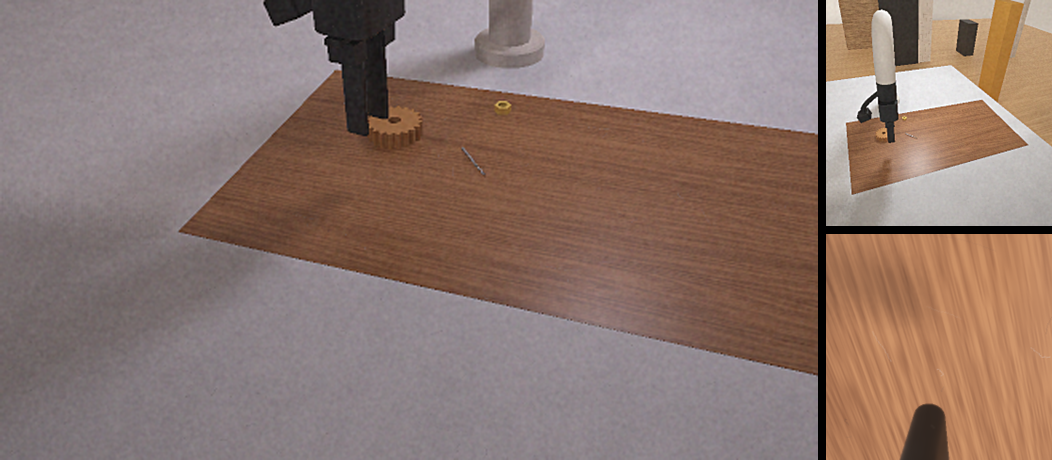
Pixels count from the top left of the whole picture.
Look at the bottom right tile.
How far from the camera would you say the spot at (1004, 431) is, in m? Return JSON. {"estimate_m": 0.183}
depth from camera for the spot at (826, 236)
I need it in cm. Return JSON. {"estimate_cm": 15.7}
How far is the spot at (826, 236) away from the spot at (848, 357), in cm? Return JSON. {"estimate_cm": 4.9}
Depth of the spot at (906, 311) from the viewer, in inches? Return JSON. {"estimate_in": 6.5}
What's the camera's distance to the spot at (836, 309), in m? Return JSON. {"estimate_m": 0.169}
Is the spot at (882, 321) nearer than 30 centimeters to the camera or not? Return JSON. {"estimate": true}
